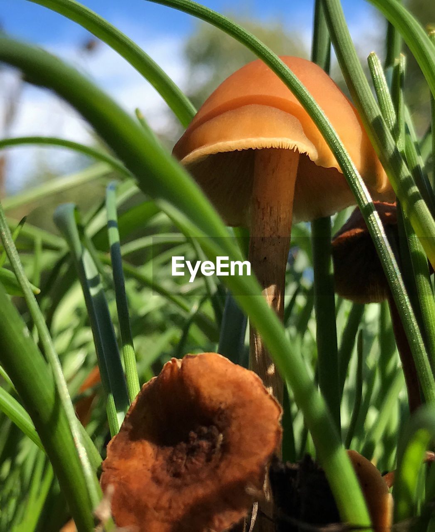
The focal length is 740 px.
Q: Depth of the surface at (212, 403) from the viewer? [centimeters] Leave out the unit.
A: 9.4
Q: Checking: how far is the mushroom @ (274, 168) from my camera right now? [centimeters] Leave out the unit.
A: 12.1
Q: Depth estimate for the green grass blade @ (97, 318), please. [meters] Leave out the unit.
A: 0.111
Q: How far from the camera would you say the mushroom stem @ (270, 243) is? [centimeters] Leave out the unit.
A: 12.1
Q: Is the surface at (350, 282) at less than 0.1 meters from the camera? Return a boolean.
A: False
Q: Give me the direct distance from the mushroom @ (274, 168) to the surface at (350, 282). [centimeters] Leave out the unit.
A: 3.2
